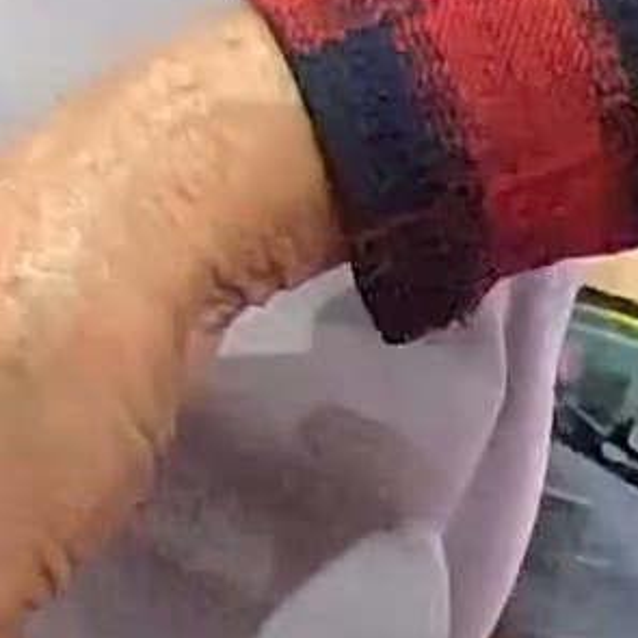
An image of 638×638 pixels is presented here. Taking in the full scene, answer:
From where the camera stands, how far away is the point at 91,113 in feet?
0.622

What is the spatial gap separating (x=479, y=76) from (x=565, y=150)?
1.9cm

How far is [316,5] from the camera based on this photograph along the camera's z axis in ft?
0.628

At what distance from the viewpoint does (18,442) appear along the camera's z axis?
184 millimetres

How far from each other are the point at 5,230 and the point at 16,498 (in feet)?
0.122

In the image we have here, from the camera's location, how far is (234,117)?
186 millimetres

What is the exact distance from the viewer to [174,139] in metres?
0.185

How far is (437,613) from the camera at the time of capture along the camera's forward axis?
0.271 metres

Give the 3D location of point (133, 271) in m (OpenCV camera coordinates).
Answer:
(-0.025, -0.006, 0.185)

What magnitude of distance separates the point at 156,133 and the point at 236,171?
0.012 meters

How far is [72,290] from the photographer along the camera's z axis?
0.596ft

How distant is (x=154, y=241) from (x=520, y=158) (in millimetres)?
57

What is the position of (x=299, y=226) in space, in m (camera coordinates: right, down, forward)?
(-0.003, -0.014, 0.198)

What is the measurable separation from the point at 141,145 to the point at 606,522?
568 millimetres

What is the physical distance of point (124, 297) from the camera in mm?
185

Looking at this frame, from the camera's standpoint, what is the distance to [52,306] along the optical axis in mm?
181

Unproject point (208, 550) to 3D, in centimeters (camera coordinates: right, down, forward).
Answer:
(-2.3, 4.8, 27.3)
